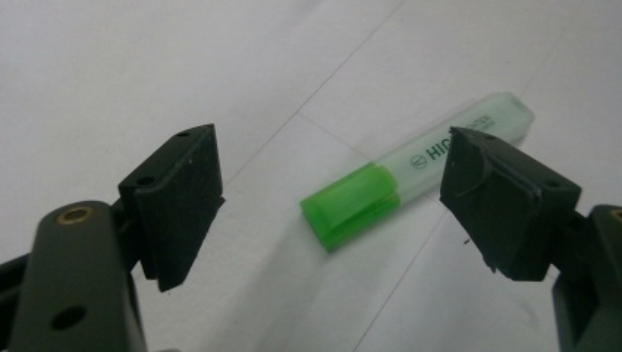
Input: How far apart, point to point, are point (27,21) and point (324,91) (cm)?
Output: 22.0
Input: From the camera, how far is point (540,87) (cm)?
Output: 17.3
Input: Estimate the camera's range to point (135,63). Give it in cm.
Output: 20.1
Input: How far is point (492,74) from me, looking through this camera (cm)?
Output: 17.9
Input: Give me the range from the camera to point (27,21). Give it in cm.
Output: 22.3
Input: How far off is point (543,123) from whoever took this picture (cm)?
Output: 16.4
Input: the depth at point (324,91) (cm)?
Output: 18.2
